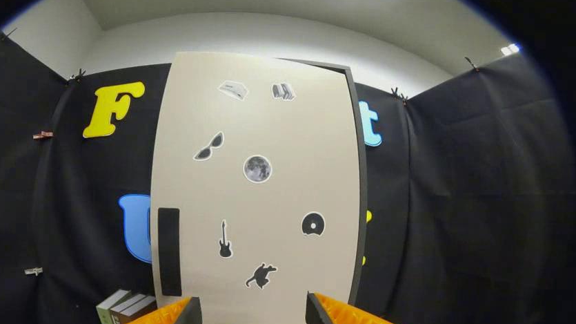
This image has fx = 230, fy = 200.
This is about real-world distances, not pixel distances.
**Question:** Let me check the distance from point (299, 215) to point (241, 267). Roughly is fine. Reply in plain English.
**Answer:** The segment joining point (299, 215) and point (241, 267) has a length of 128 millimetres.

**Question:** Could you work out the distance between the cabinet door @ (254, 223) and point (63, 222)? Roughly is fine. Reply in plain English.
**Answer:** The vector from the cabinet door @ (254, 223) to point (63, 222) has a length of 977 millimetres.

**Question:** distance camera the cabinet door @ (254, 223)
Roughly is fine. Reply in plain English.
**Answer:** Looking through the camera, the cabinet door @ (254, 223) is about 317 millimetres away.

**Question:** How far is point (270, 219) from me, looking through this camera? Roughly is fine. Reply in plain English.
**Answer:** In camera coordinates, point (270, 219) has a depth of 325 millimetres.

**Question:** Tell me the distance from the viewpoint to point (372, 248). Roughly is fine. Reply in plain English.
**Answer:** The z-distance from the camera to point (372, 248) is 1026 millimetres.

